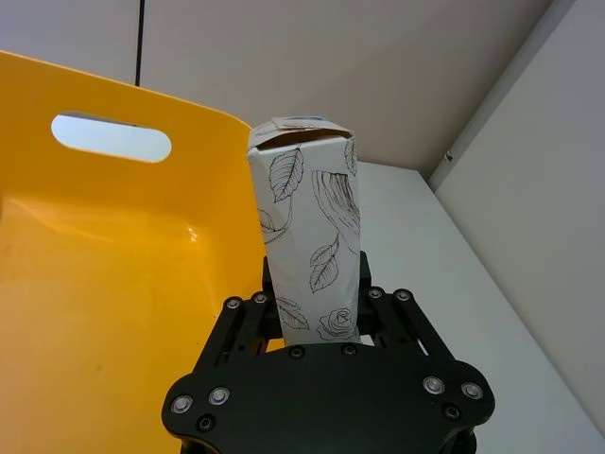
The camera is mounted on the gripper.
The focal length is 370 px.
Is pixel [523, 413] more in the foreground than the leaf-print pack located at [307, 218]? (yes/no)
No.

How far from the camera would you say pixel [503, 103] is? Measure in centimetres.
About 50.5 centimetres.

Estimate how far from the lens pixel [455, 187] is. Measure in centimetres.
About 57.5 centimetres.

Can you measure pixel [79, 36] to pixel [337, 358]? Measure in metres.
About 0.407 metres.

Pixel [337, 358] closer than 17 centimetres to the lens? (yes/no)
Yes.

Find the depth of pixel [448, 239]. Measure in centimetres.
About 50.8 centimetres.

